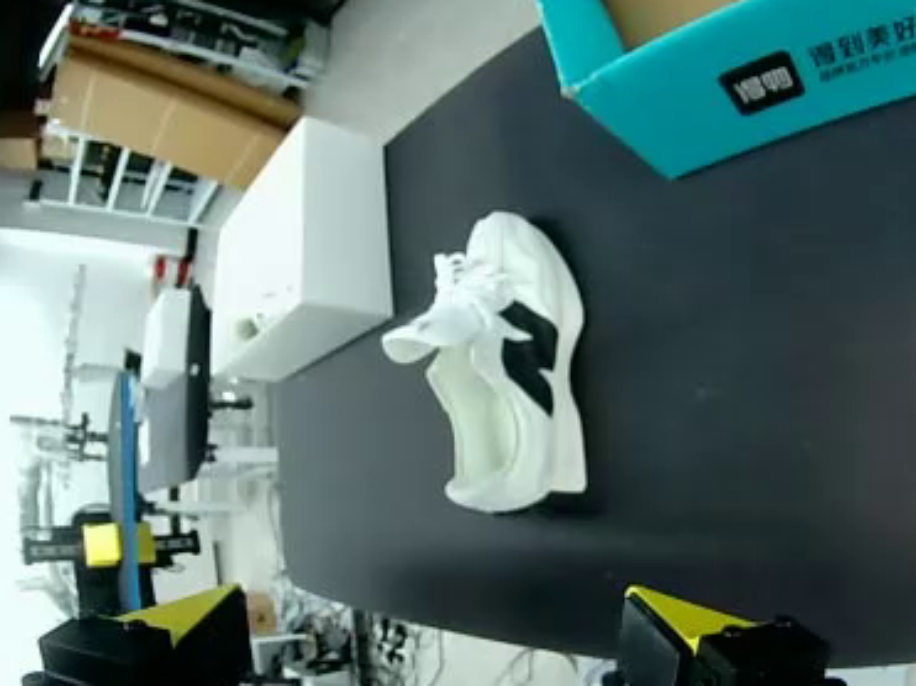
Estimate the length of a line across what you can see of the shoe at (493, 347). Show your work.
True size ≈ 23.9 cm
Edges: (453, 254), (555, 490)
Size in the image = sqrt((555 - 453)^2 + (490 - 254)^2) = 257 px
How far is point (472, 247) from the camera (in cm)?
49.9
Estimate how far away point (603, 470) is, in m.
0.445
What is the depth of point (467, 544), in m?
0.568
